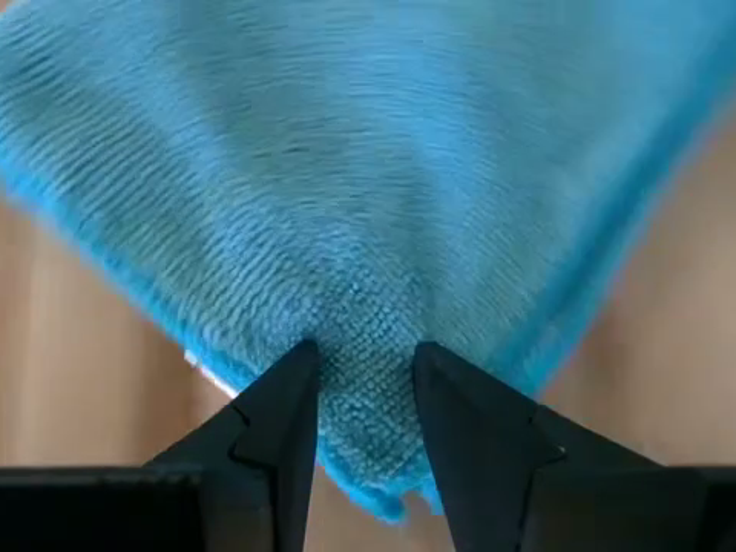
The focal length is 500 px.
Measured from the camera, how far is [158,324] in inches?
4.05

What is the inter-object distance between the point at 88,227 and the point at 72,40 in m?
0.04

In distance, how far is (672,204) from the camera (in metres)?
0.14

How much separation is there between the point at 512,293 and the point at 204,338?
2.71 inches

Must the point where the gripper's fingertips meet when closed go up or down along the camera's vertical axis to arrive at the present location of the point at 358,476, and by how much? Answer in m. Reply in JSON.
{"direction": "down", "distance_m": 0.022}

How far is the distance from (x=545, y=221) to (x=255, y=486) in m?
0.10

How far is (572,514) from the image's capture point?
53mm

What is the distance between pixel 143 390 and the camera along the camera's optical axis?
108 millimetres

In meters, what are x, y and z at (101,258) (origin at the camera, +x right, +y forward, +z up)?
(-0.057, 0.102, 0.004)

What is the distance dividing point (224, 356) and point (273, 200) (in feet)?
0.12

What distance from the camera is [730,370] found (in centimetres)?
12.6

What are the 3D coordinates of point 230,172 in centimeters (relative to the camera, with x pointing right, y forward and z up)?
(-3.1, 10.8, 2.3)

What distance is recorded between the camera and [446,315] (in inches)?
4.37

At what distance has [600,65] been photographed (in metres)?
0.13

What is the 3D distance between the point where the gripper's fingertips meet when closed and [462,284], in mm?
27

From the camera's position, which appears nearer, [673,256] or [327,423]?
[327,423]

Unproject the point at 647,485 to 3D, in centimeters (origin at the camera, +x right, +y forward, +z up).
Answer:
(2.3, 4.3, -1.8)

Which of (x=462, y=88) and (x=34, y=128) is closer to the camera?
(x=34, y=128)

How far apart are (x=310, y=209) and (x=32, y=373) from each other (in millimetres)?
73

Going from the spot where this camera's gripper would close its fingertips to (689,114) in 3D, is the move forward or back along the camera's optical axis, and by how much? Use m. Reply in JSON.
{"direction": "forward", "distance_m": 0.026}

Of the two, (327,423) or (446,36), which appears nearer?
(327,423)

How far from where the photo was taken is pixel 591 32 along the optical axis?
0.13 m

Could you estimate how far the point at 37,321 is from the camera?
0.358ft

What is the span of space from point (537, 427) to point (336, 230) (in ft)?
0.19

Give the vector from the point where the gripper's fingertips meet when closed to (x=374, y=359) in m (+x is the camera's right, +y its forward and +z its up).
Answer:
(0.000, -0.004, 0.002)
